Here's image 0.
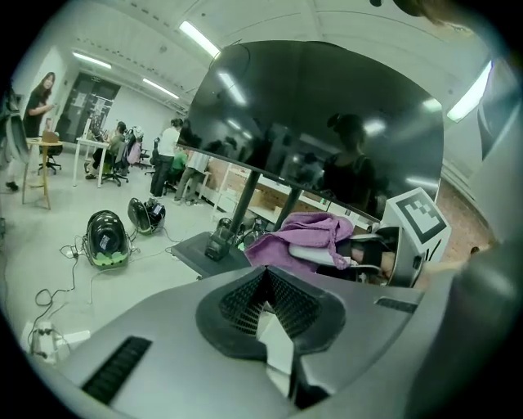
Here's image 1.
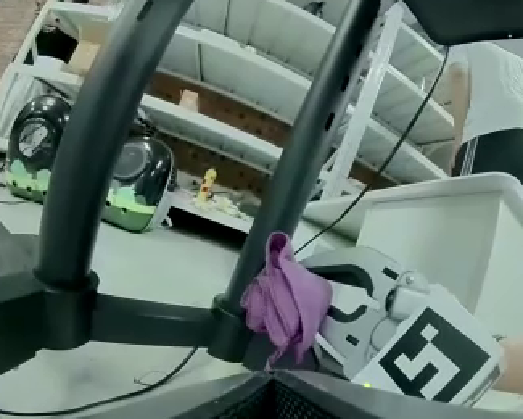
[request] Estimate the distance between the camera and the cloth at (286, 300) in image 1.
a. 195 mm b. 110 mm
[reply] a
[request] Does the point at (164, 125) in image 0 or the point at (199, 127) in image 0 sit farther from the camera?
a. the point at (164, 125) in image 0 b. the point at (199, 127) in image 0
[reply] a
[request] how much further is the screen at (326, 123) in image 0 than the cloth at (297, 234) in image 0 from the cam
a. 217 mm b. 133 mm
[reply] a
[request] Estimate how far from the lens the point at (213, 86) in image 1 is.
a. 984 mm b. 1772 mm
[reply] b
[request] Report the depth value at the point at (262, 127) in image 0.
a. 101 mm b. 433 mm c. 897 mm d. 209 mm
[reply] b
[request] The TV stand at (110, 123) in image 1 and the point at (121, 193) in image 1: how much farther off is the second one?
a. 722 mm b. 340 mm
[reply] a
